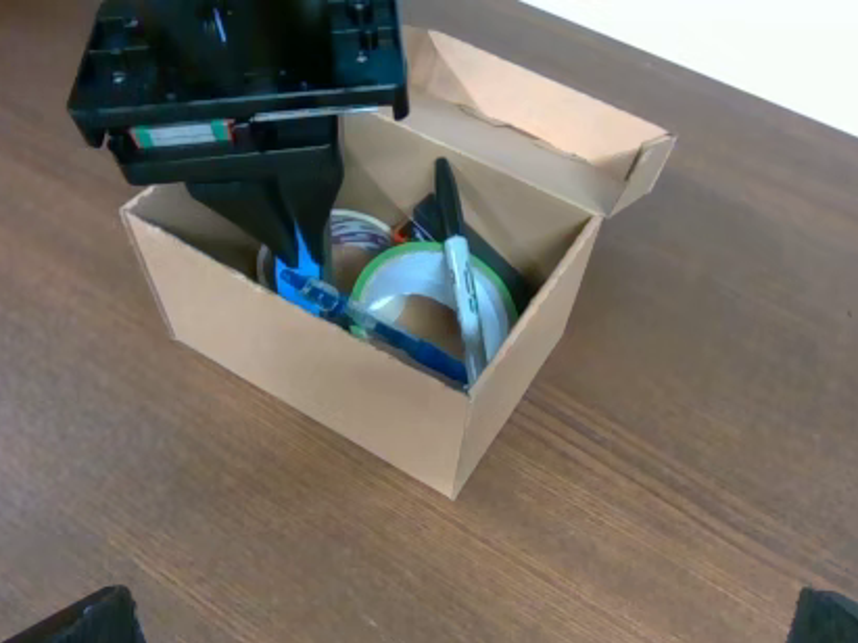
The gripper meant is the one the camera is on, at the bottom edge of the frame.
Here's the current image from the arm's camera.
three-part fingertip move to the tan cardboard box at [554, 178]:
0.04 m to the right, 0.01 m up, 0.32 m forward
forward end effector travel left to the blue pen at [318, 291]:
0.24 m
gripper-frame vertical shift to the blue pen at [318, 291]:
0.03 m down
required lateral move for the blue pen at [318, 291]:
left
